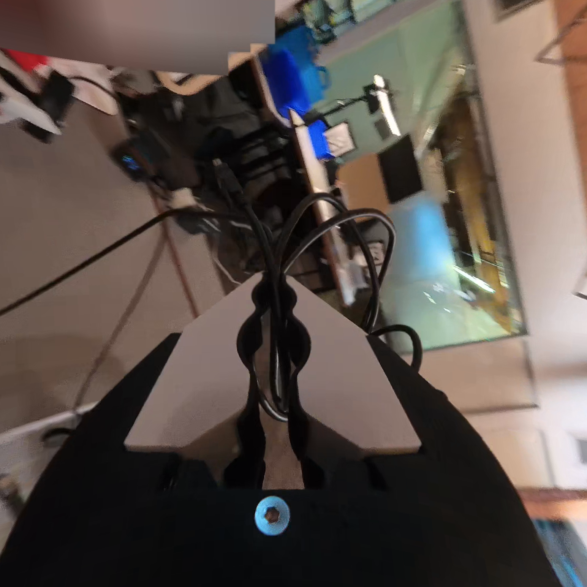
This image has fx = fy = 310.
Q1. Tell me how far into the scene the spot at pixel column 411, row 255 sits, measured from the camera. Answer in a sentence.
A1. The range from the camera to the spot at pixel column 411, row 255 is 395.8 cm.

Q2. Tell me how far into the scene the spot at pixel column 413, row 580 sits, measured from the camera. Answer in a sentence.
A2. The range from the camera to the spot at pixel column 413, row 580 is 4.3 cm.

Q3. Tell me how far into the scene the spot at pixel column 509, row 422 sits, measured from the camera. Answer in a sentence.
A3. The range from the camera to the spot at pixel column 509, row 422 is 400.7 cm.

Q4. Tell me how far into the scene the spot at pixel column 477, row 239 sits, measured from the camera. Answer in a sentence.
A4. The range from the camera to the spot at pixel column 477, row 239 is 378.3 cm.

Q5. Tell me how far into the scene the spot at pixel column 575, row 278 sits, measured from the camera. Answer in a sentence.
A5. The range from the camera to the spot at pixel column 575, row 278 is 350.7 cm.

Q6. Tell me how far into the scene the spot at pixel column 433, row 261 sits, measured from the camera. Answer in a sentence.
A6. The range from the camera to the spot at pixel column 433, row 261 is 391.3 cm.

